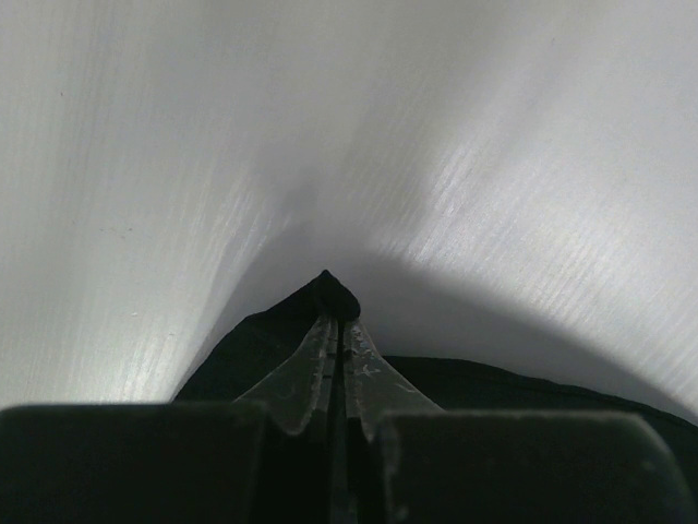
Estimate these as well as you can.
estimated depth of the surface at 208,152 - 17.5 cm
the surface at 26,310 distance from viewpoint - 21.0 cm
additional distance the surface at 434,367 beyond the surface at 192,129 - 2.8 cm
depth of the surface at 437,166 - 17.2 cm
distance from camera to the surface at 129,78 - 16.6 cm
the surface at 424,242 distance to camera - 18.5 cm
